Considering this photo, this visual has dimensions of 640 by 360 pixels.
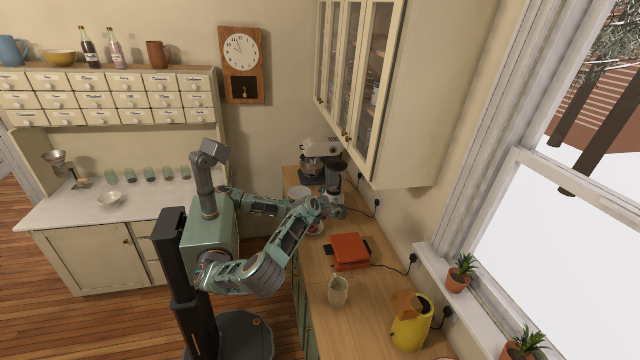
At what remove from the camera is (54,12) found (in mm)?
1575

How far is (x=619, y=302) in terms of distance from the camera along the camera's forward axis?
3.160 metres

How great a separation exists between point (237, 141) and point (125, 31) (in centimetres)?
98.2

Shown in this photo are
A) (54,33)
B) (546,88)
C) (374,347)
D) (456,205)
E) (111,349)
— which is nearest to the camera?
(546,88)

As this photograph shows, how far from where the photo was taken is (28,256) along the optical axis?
8.134 feet

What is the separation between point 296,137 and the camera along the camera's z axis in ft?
7.689

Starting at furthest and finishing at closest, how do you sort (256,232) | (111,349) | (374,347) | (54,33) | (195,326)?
(256,232) > (111,349) > (54,33) > (195,326) > (374,347)

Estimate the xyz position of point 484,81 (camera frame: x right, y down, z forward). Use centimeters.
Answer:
(56.2, -33.7, 92.2)

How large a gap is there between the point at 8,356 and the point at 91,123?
166.5 cm

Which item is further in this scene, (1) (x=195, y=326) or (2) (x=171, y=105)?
(2) (x=171, y=105)

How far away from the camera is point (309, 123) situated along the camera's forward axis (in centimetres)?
230.0

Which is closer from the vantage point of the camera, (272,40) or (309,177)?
(272,40)

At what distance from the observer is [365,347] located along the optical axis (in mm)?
1155

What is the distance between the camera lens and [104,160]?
207.1 centimetres

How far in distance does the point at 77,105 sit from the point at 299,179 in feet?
4.914

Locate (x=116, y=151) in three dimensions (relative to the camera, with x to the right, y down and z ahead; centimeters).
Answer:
(-155.0, -21.7, 205.5)

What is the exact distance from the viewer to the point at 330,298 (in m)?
1.283

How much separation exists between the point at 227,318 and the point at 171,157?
130.4cm

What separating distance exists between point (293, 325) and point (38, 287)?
2.139 metres

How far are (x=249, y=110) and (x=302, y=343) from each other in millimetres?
1721

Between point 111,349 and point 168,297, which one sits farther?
point 168,297

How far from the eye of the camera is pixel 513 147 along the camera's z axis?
87.1 cm

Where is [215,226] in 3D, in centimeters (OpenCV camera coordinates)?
(-41.5, 18.5, 107.2)
